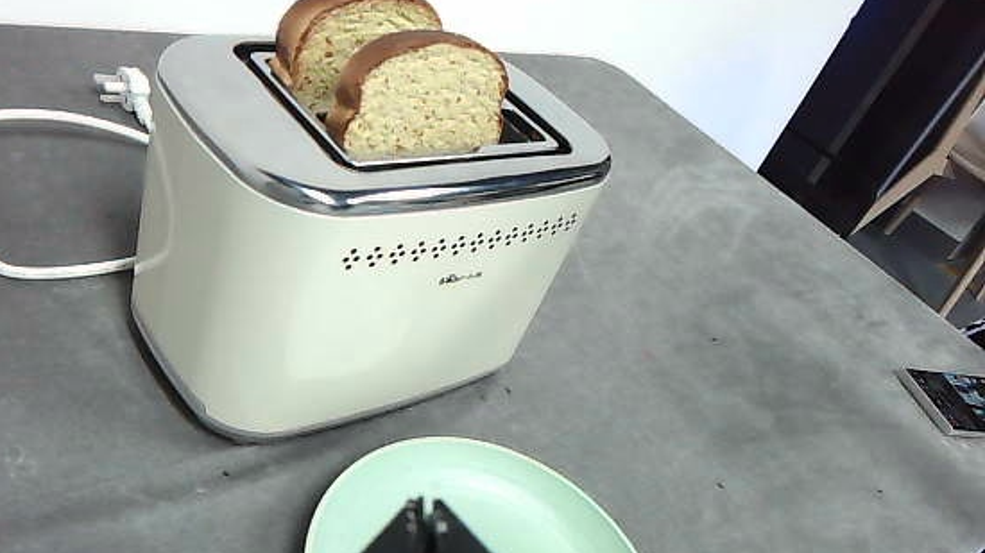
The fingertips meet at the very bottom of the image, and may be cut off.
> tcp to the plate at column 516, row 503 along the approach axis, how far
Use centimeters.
approx. 30.7 cm
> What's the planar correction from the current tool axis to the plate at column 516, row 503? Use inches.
right by 2.1 in and down by 6.9 in
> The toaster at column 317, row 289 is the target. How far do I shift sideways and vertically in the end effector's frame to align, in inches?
left by 2.0 in and down by 1.2 in
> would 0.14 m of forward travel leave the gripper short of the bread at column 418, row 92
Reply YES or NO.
YES
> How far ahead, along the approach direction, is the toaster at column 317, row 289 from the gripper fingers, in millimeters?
approx. 258 mm
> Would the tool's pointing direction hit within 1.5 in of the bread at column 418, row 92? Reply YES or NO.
NO
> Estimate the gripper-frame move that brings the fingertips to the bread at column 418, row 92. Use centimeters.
left by 0.4 cm, up by 5.6 cm and forward by 30.8 cm
